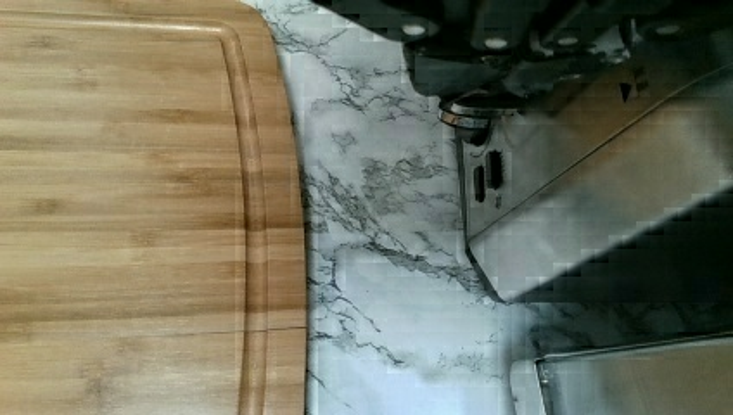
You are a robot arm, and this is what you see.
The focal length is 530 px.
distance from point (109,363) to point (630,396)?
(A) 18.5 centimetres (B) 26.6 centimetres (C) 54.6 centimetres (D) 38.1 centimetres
(A)
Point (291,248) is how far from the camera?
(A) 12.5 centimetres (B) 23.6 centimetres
(B)
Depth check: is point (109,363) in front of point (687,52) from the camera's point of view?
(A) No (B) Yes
(A)
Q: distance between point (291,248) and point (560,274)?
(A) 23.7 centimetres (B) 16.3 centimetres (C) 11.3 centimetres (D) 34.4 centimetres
(C)
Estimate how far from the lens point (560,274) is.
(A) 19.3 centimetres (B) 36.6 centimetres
(A)
